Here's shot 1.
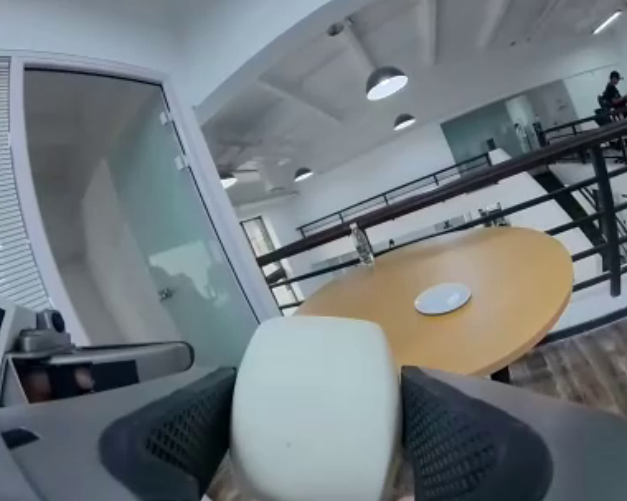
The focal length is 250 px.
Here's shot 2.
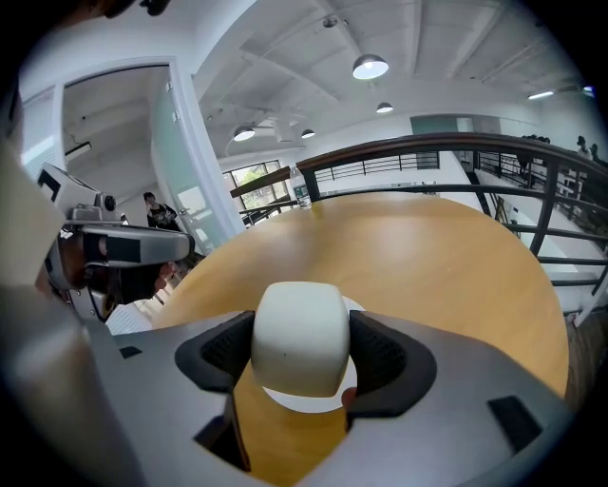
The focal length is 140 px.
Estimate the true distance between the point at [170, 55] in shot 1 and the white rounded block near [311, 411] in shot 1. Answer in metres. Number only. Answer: 2.30
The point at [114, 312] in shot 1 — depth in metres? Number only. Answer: 0.92
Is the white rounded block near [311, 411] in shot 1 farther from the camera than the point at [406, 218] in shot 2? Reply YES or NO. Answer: NO
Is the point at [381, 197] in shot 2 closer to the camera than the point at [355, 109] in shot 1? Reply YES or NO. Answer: YES
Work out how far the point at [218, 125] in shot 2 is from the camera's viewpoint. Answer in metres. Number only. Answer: 3.02
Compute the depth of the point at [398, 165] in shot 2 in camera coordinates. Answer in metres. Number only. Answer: 4.51
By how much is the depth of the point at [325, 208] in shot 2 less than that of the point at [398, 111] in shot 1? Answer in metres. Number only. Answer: 5.13
